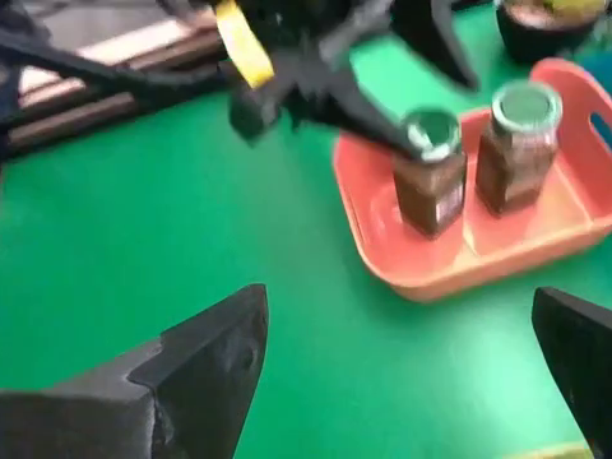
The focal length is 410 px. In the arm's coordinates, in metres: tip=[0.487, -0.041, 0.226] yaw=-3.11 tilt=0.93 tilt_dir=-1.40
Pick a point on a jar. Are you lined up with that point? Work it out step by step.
Jar: at (519, 140)
Spot straight below the gripper: (436, 418)
Gap right in the picture ≈ 0.071 m
Gap up in the picture ≈ 0.151 m
Picture right, in the arm's axes = (cos(yaw), sin(yaw)) = (cos(-3.11), sin(-3.11)) = (-1.000, -0.032)
Picture up, in the arm's axes = (-sin(yaw), cos(yaw)) = (0.032, -1.000)
Move = gap right × picture right + gap up × picture up = 0.071 × (-1.000, -0.032) + 0.151 × (0.032, -1.000) = (-0.066, -0.153) m
New position = tip + move = (0.487, -0.041) + (-0.066, -0.153) = (0.421, -0.194) m
Length of the move = √((-0.066)² + (-0.153)²) = 0.167 m
Lined up (within 0.02 m)? 0.167 ≥ 0.02, so no
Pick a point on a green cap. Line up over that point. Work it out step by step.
Green cap: at (431, 123)
Spot straight below the gripper: (436, 418)
Gap right in the picture ≈ 0.015 m
Gap up in the picture ≈ 0.165 m
Picture right, in the arm's axes = (cos(yaw), sin(yaw)) = (cos(-3.11), sin(-3.11)) = (-1.000, -0.032)
Picture up, in the arm's axes = (-sin(yaw), cos(yaw)) = (0.032, -1.000)
Move = gap right × picture right + gap up × picture up = 0.015 × (-1.000, -0.032) + 0.165 × (0.032, -1.000) = (-0.010, -0.165) m
New position = tip + move = (0.487, -0.041) + (-0.010, -0.165) = (0.477, -0.206) m
Length of the move = √((-0.010)² + (-0.165)²) = 0.165 m
Lined up to begin with (within 0.02 m)? 0.165 ≥ 0.02, so no
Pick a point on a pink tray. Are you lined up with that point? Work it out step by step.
Pink tray: at (602, 189)
Spot straight below the gripper: (436, 418)
Gap right in the picture ≈ 0.144 m
Gap up in the picture ≈ 0.157 m
Picture right, in the arm's axes = (cos(yaw), sin(yaw)) = (cos(-3.11), sin(-3.11)) = (-1.000, -0.032)
Picture up, in the arm's axes = (-sin(yaw), cos(yaw)) = (0.032, -1.000)
Move = gap right × picture right + gap up × picture up = 0.144 × (-1.000, -0.032) + 0.157 × (0.032, -1.000) = (-0.139, -0.162) m
New position = tip + move = (0.487, -0.041) + (-0.139, -0.162) = (0.348, -0.203) m
Length of the move = √((-0.139)² + (-0.162)²) = 0.213 m
Lined up (within 0.02 m)? 0.213 ≥ 0.02, so no
